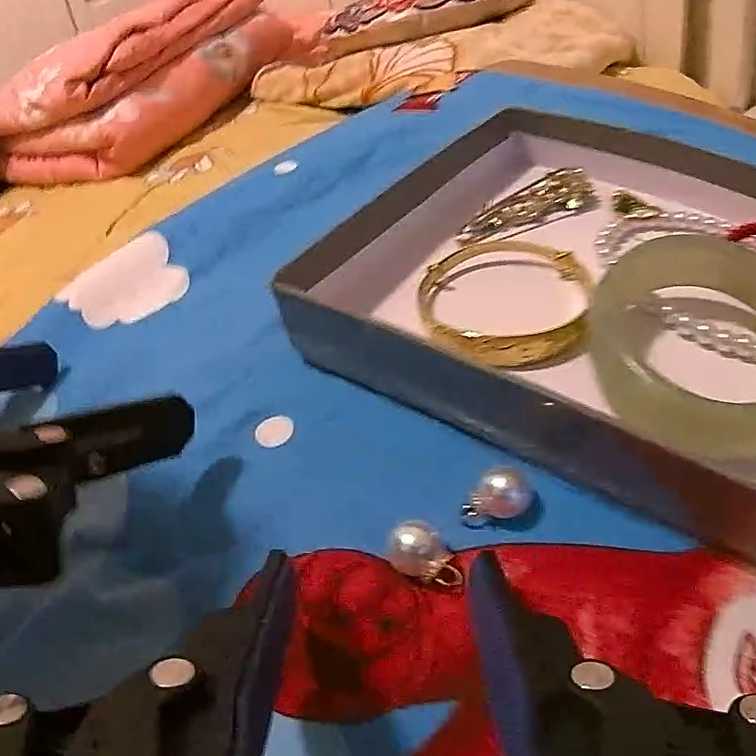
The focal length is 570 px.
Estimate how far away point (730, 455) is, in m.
0.128
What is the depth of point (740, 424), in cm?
12.5
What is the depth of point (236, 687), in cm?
7.5
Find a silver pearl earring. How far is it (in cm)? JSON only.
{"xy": [501, 496], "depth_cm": 13.6}
